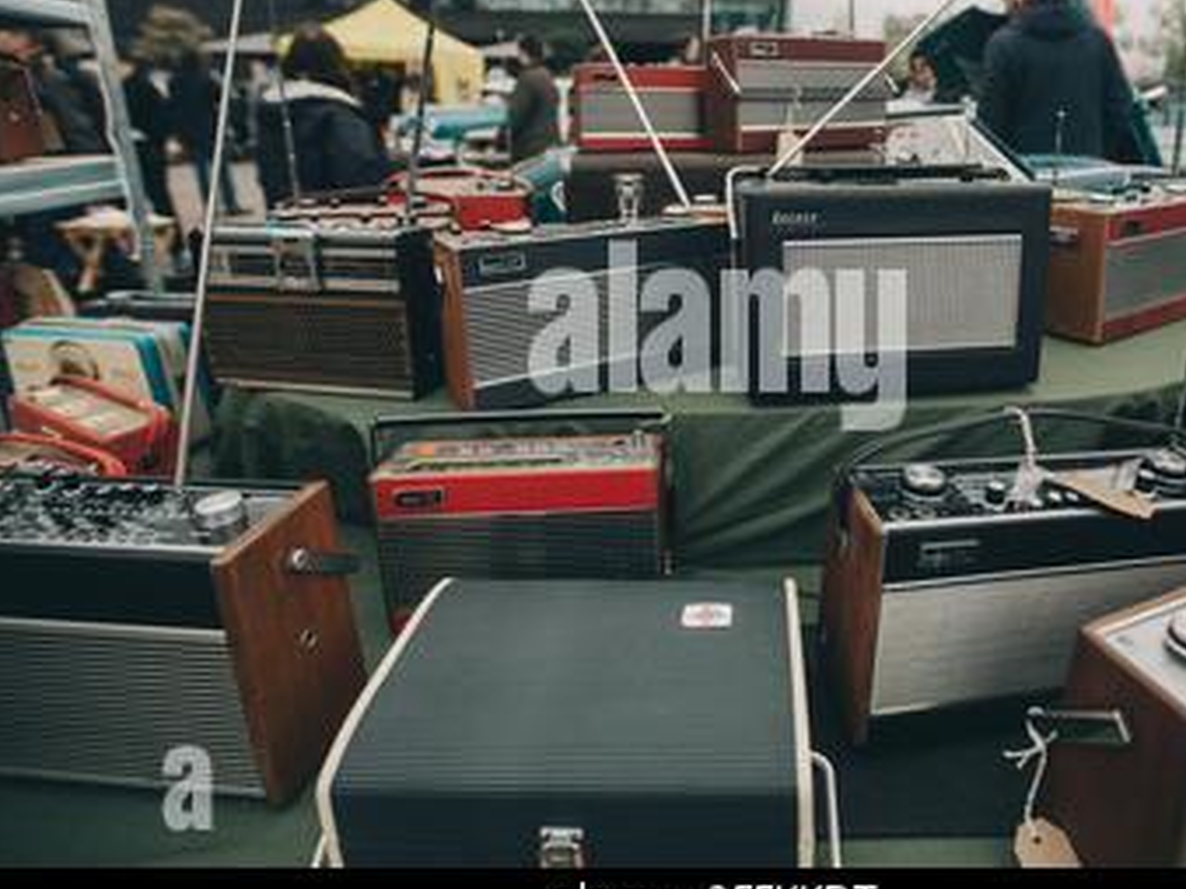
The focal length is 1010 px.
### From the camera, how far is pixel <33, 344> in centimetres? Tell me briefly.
Pixel <33, 344> lies at roughly 106.0 cm from the camera.

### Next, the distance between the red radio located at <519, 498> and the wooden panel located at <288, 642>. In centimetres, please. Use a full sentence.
The 3D distance between the red radio located at <519, 498> and the wooden panel located at <288, 642> comes to 19.3 cm.

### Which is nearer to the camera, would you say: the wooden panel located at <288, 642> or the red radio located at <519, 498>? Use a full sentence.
From the camera's viewpoint, the closer of the wooden panel located at <288, 642> and the red radio located at <519, 498> is the wooden panel.

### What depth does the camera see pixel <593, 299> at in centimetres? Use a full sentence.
Relative to the camera, pixel <593, 299> sits at a depth of 90.4 cm.

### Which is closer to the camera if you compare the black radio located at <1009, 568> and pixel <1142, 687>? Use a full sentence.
Depth-wise, of the black radio located at <1009, 568> and pixel <1142, 687>, the nearer is pixel <1142, 687>.

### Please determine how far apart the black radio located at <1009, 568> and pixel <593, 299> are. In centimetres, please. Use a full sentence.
Taking depth into account, the black radio located at <1009, 568> and pixel <593, 299> are 42.8 cm apart.

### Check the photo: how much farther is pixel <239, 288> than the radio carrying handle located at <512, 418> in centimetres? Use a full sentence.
Relative to the camera, pixel <239, 288> is deeper than the radio carrying handle located at <512, 418> by 12.5 cm.

